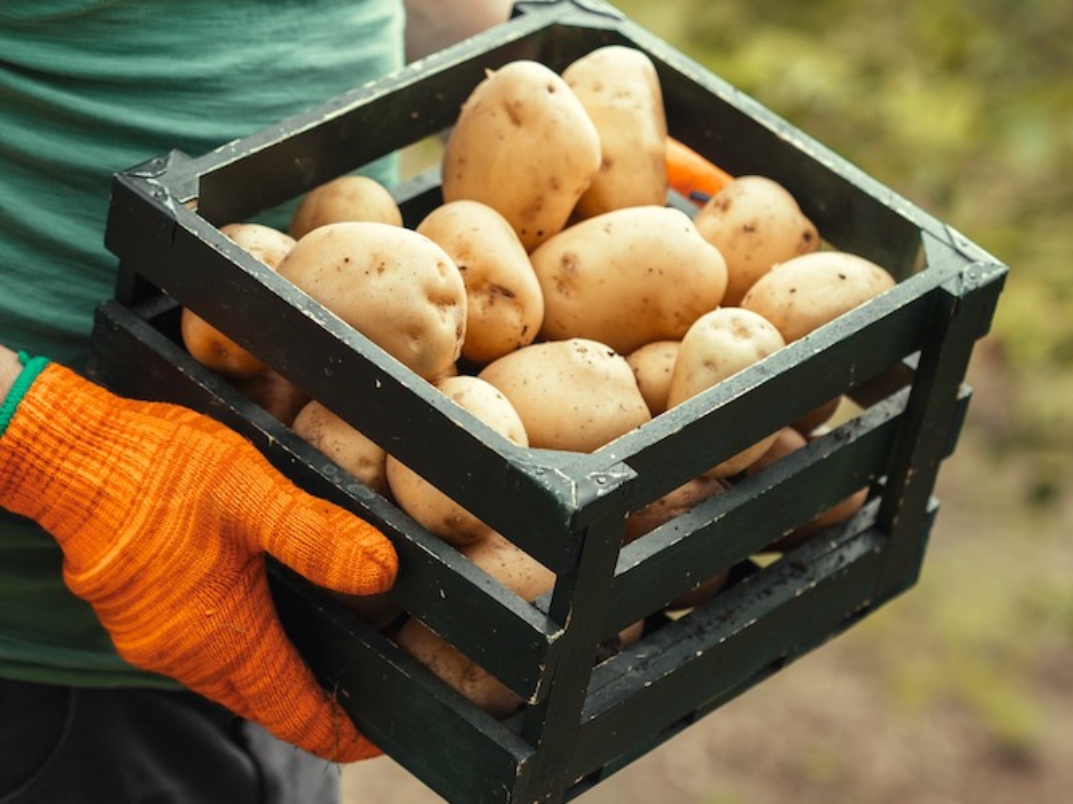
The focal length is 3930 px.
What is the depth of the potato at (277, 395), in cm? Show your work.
Edges: (234, 379), (294, 422)
Actual size ≈ 3.5 cm
Apparent size = √((294 - 234)² + (422 - 379)²) = 74 px
Distance from the camera = focal length · actual size / apparent size = 3930 · 3.5 / 74 = 185.9 cm
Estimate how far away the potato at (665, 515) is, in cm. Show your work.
Edges: (687, 482), (686, 609)
Actual size ≈ 6.0 cm
Apparent size = √((687 - 686)² + (609 - 482)²) = 127 px
Distance from the camera = focal length · actual size / apparent size = 3930 · 6.0 / 127 = 185.7 cm
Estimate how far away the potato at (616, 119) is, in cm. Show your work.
Edges: (608, 45), (625, 208)
Actual size ≈ 8.2 cm
Apparent size = √((625 - 608)² + (208 - 45)²) = 164 px
Distance from the camera = focal length · actual size / apparent size = 3930 · 8.2 / 164 = 196.5 cm
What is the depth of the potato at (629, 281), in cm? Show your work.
Edges: (537, 277), (728, 277)
Actual size ≈ 9.3 cm
Apparent size = 728 - 537 = 191 px
Distance from the camera = focal length · actual size / apparent size = 3930 · 9.3 / 191 = 191.4 cm
